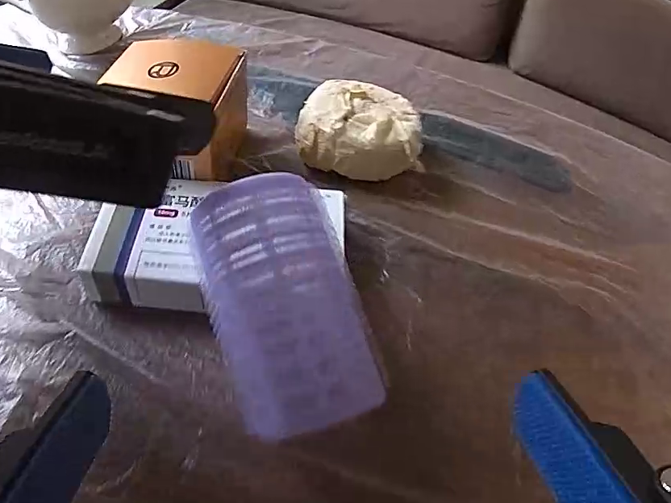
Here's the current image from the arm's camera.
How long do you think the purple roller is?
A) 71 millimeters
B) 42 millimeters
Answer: A) 71 millimeters
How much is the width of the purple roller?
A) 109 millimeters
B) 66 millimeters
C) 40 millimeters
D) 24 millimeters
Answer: C) 40 millimeters
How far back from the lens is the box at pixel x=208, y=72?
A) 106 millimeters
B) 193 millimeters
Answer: B) 193 millimeters
